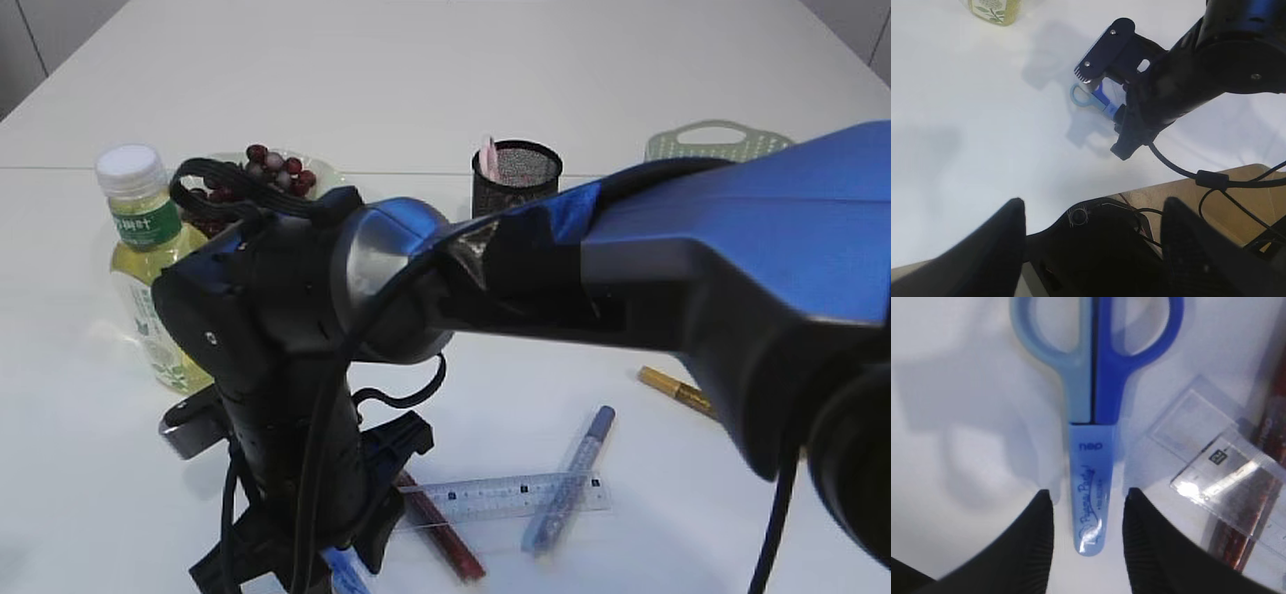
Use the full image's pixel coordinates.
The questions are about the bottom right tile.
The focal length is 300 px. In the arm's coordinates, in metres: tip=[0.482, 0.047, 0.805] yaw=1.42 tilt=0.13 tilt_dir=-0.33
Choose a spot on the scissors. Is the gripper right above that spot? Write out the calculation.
Scissors: pixel (1091, 434)
Spot straight below the gripper: (1086, 495)
Gap right in the picture ≈ 0.002 m
Gap up in the picture ≈ 0.028 m
Picture right, in the arm's axes = (cos(yaw), sin(yaw)) = (cos(1.42), sin(1.42)) = (0.150, 0.989)
Picture up, in the arm's axes = (-sin(yaw), cos(yaw)) = (-0.989, 0.150)
Move = gap right × picture right + gap up × picture up = 0.002 × (0.150, 0.989) + 0.028 × (-0.989, 0.150) = (-0.027, 0.006) m
New position = tip + move = (0.482, 0.047) + (-0.027, 0.006) = (0.455, 0.053) m
Distance to move = √((-0.027)² + 0.006²) = 0.028 m
Lined up (within 0.02 m)? 0.028 ≥ 0.02, so no
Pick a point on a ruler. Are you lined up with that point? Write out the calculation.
Ruler: pixel (1227, 476)
Spot straight below the gripper: (1086, 495)
Gap right in the picture ≈ 0.051 m
Gap up in the picture ≈ 0.015 m
Picture right, in the arm's axes = (cos(yaw), sin(yaw)) = (cos(1.42), sin(1.42)) = (0.150, 0.989)
Picture up, in the arm's axes = (-sin(yaw), cos(yaw)) = (-0.989, 0.150)
Move = gap right × picture right + gap up × picture up = 0.051 × (0.150, 0.989) + 0.015 × (-0.989, 0.150) = (-0.007, 0.053) m
New position = tip + move = (0.482, 0.047) + (-0.007, 0.053) = (0.475, 0.100) m
Distance to move = √((-0.007)² + 0.053²) = 0.053 m
Lined up (within 0.02 m)? 0.053 ≥ 0.02, so no
